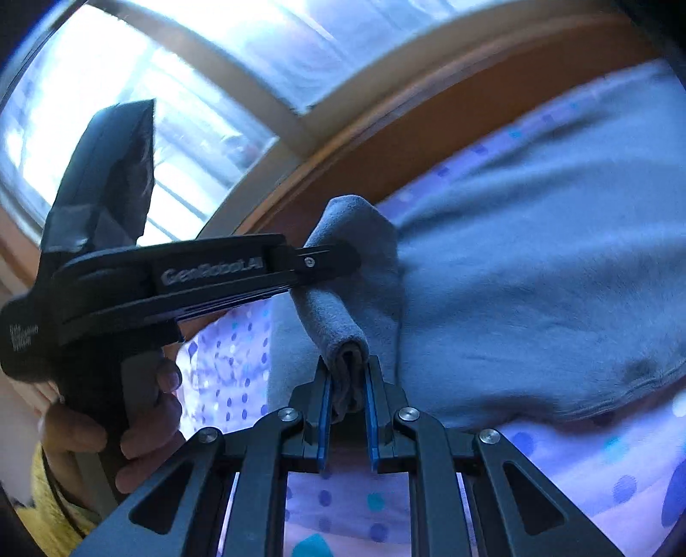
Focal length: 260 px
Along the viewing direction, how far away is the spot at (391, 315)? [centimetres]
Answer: about 16.7 cm
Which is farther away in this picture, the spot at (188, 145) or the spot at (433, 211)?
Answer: the spot at (188, 145)
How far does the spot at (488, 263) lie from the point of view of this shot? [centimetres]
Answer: about 14.9 cm
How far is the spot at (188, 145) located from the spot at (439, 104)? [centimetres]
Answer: about 42.9 cm
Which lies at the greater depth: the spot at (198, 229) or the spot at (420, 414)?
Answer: the spot at (198, 229)
